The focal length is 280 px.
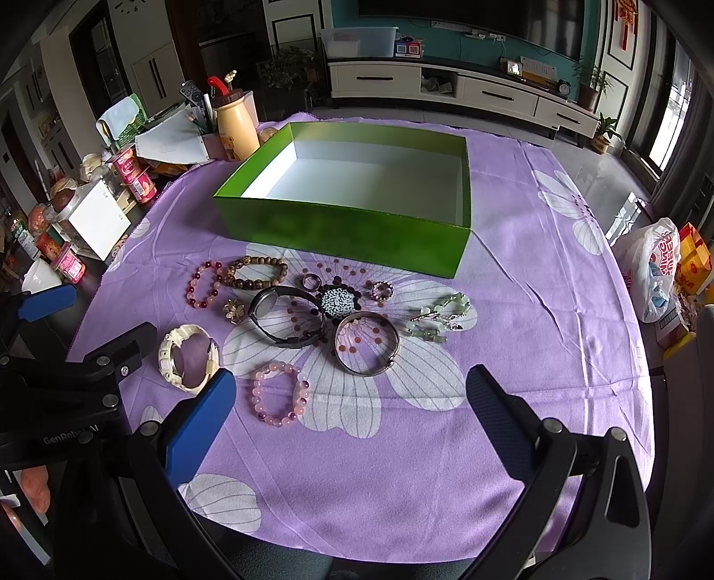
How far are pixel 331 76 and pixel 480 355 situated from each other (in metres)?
1.924

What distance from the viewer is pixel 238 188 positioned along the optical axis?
31.4 centimetres

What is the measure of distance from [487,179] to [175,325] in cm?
49.3

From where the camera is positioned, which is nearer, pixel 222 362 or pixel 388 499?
pixel 388 499

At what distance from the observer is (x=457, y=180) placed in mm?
369

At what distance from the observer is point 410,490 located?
0.172 m

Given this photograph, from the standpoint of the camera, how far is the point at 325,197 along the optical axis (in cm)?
36.4

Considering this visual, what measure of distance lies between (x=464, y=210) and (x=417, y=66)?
5.601ft

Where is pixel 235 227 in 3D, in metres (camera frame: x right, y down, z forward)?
(-0.143, -0.077, 0.309)

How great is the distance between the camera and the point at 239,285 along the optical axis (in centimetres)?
28.5

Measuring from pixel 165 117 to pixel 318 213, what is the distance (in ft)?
1.789

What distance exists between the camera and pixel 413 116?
1.527m

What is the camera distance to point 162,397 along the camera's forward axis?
21.9 cm

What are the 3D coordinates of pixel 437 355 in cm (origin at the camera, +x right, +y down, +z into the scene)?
(7.6, 5.9, 23.5)

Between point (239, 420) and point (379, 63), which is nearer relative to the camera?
point (239, 420)

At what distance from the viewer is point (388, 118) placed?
4.952 feet
